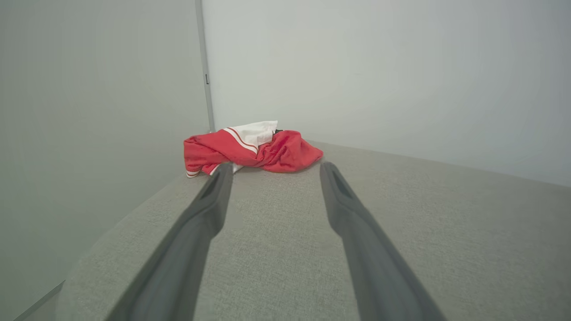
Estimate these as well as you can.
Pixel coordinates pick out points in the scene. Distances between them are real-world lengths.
Judging from the image, how far is the point at [482, 150] from the point at [357, 250]?
~799 mm
Estimate the extra distance from the camera to the point at [371, 32] compared with the point at [96, 139].
~91 mm
I want to know how far the point at [134, 99] is from the point at [371, 32].
~684 mm
What's the depth of the point at [482, 150] in this frame?
~630 mm
Estimate, in the real 3D scene, the distance from the point at [96, 139] to the point at [440, 258].
~715 mm
